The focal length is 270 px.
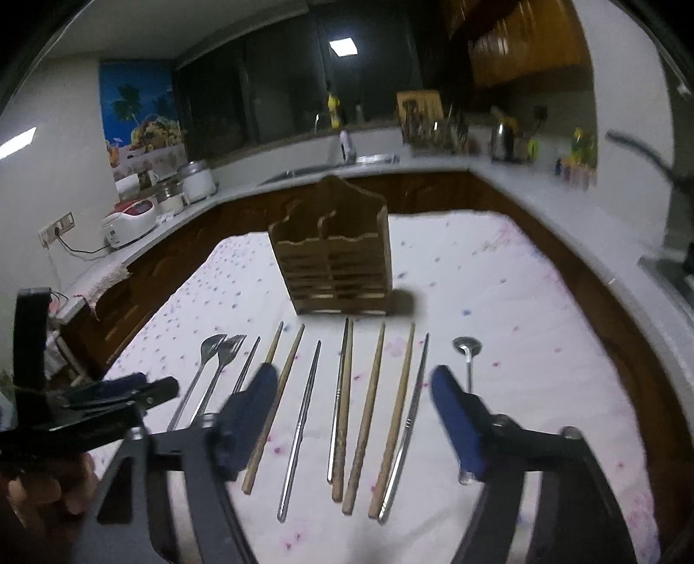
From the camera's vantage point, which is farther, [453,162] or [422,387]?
[453,162]

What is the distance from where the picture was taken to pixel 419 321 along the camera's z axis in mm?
341

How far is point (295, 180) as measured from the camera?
1282 millimetres

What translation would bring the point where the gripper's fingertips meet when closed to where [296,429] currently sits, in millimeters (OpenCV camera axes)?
(-58, 96, 109)

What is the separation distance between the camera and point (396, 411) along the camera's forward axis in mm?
240

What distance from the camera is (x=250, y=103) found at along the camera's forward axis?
1604 millimetres

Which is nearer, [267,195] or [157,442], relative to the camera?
[157,442]

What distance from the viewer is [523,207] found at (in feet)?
1.927

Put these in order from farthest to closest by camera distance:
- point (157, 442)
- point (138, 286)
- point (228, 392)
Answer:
point (138, 286) > point (228, 392) > point (157, 442)

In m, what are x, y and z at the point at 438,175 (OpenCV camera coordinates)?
(0.416, -0.591, 1.164)

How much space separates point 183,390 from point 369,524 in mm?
285

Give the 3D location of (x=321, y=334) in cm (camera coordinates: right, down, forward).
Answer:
(-4.2, 5.0, 35.2)

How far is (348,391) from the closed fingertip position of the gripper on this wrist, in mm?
155

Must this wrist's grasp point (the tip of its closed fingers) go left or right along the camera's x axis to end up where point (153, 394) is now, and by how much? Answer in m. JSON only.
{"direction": "left", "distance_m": 0.151}

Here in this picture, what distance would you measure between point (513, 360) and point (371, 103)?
1.917 metres

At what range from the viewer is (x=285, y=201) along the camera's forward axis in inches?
53.18

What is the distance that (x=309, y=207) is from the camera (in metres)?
0.362

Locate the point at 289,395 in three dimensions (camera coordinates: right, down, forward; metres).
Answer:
(-0.070, 0.108, 0.276)

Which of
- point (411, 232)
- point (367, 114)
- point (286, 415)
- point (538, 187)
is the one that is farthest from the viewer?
point (367, 114)

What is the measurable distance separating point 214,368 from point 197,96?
8.239ft

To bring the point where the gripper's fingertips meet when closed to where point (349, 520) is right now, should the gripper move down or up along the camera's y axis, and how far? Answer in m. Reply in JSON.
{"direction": "down", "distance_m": 0.142}

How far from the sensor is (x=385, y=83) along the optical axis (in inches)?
56.01

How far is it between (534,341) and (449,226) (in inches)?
14.37

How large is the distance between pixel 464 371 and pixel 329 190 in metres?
0.285

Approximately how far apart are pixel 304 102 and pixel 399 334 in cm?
199.4

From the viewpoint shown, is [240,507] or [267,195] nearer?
[240,507]

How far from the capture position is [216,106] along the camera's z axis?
161.1 cm
